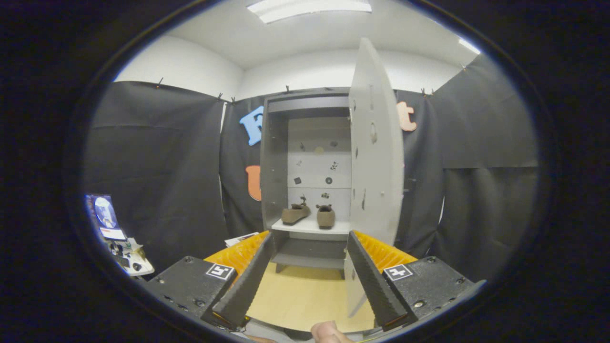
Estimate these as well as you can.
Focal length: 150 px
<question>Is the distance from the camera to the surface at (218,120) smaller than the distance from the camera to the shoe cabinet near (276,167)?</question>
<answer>Nope.</answer>
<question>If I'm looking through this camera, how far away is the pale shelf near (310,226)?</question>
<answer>63.3 centimetres.</answer>
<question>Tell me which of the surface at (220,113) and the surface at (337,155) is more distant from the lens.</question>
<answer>The surface at (220,113).</answer>
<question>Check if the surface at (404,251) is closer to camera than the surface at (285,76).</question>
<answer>Yep.</answer>
